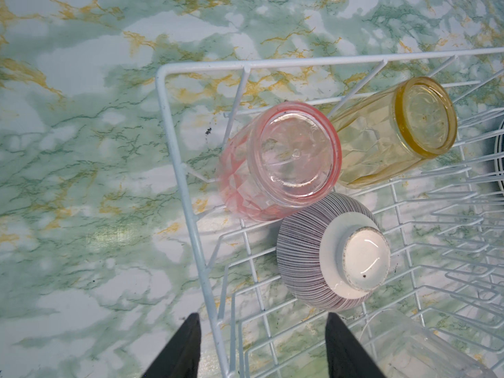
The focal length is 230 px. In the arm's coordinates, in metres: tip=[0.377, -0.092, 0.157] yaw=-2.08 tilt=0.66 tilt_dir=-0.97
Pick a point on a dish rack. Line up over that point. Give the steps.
Dish rack: at (483, 279)
Spot straight below the gripper: (211, 265)
Error right in the picture ≈ 0.386 m
Error up in the picture ≈ -0.042 m
Picture right, in the arm's axes = (cos(yaw), sin(yaw)) = (cos(-2.08), sin(-2.08)) = (-0.487, -0.873)
Picture up, in the arm's axes = (-sin(yaw), cos(yaw)) = (0.873, -0.487)
Move = error right * picture right + error up * picture up = 0.386 * (-0.487, -0.873) + (-0.042) * (0.873, -0.487) = (-0.225, -0.317) m
Goal = tip + move = (0.377, -0.092) + (-0.225, -0.317) = (0.152, -0.409) m
Length of the move = sqrt((-0.225)^2 + (-0.317)^2) = 0.389 m
Lined up to begin with (within 0.02 m)? 0.389 >= 0.02, so no
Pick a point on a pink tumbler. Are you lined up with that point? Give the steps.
Pink tumbler: at (280, 160)
Spot straight below the gripper: (211, 265)
Error right in the picture ≈ 0.025 m
Error up in the picture ≈ 0.074 m
Picture right, in the arm's axes = (cos(yaw), sin(yaw)) = (cos(-2.08), sin(-2.08)) = (-0.487, -0.873)
Picture up, in the arm's axes = (-sin(yaw), cos(yaw)) = (0.873, -0.487)
Move = error right * picture right + error up * picture up = 0.025 * (-0.487, -0.873) + 0.074 * (0.873, -0.487) = (0.052, -0.058) m
Goal = tip + move = (0.377, -0.092) + (0.052, -0.058) = (0.429, -0.150) m
Length of the move = sqrt(0.052^2 + (-0.058)^2) = 0.078 m
Lined up (within 0.02 m)? 0.078 >= 0.02, so no
